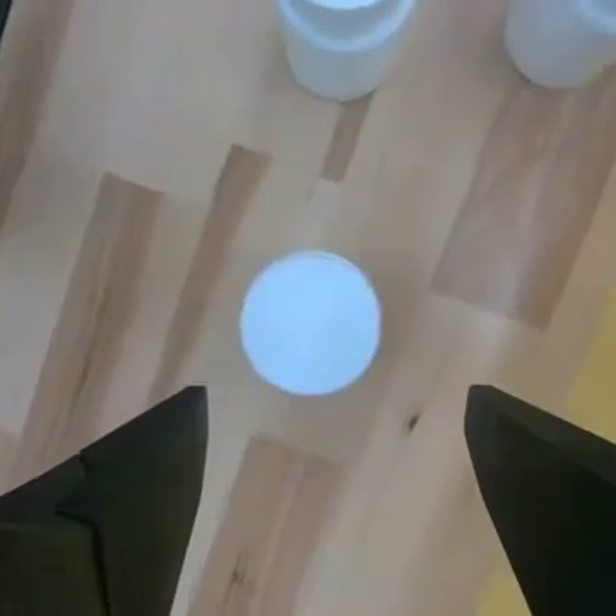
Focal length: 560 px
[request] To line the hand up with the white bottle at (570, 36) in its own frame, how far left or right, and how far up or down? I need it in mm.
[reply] 73 mm to the right, 74 mm up
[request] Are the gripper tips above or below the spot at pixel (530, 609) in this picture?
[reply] above
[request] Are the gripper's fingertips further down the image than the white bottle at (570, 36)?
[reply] yes
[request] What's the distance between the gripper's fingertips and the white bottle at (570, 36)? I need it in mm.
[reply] approx. 135 mm
